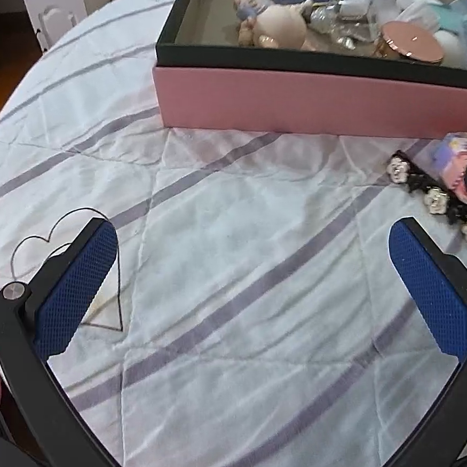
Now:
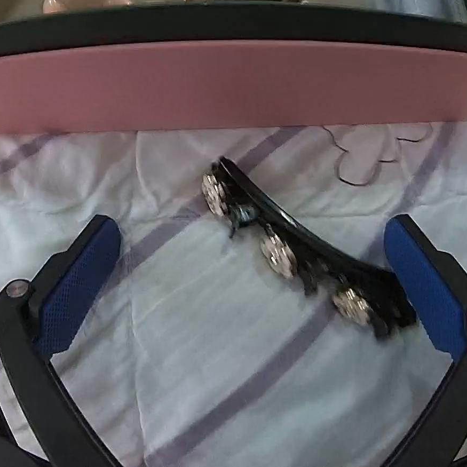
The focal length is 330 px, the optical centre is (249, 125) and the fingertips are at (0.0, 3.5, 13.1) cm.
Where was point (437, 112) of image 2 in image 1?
out of view
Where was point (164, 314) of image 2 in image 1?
[379, 239]
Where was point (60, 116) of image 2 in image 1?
[287, 119]
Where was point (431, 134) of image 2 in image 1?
out of view
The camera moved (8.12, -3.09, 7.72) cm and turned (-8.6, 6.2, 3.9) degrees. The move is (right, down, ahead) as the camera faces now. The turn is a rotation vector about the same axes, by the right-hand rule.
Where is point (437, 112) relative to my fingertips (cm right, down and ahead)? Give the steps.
Same point in image 1: out of view, so can't triangulate
Depth ≈ 13.9 cm
Right of the camera ≈ 9.0 cm
Down from the camera ≈ -0.6 cm
From the fingertips = (right, down, depth) - fingertips = (9.0, -0.6, 13.9) - (0.0, 3.5, 13.1) = (9.0, -4.1, 0.8) cm
Would closing now pinch that exact spot? no
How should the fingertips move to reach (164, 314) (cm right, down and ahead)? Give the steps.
Same point in image 1: (379, 239)
Lens distortion: too large to triangulate
Depth ≈ 9.1 cm
Right of the camera ≈ -2.8 cm
Down from the camera ≈ 6.1 cm
From the fingertips = (right, down, depth) - fingertips = (-2.8, 6.1, 9.1) - (0.0, 3.5, 13.1) = (-2.8, 2.6, -4.0) cm
Would closing now pinch that exact spot? maybe
